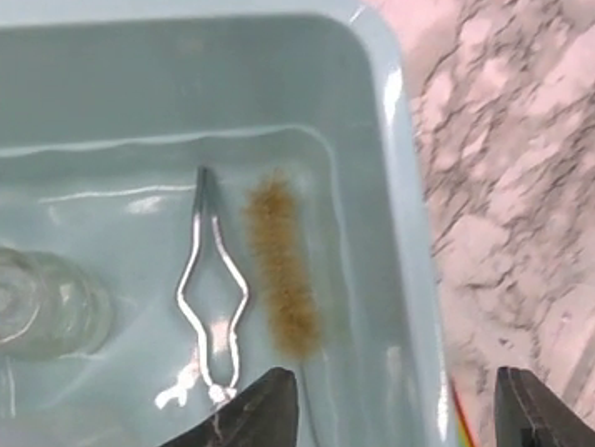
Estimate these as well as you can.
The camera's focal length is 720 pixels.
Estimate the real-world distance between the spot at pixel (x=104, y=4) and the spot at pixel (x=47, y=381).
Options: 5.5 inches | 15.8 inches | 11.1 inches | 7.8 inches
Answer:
7.8 inches
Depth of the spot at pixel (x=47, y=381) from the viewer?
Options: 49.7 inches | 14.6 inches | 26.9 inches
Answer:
14.6 inches
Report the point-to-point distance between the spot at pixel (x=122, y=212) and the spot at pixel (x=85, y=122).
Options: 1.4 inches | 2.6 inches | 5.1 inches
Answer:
2.6 inches
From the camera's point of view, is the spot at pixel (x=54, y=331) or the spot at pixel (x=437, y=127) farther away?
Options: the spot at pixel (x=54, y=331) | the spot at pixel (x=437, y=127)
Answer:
the spot at pixel (x=437, y=127)
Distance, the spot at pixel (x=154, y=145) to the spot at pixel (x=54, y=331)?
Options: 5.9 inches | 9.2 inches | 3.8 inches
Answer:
3.8 inches
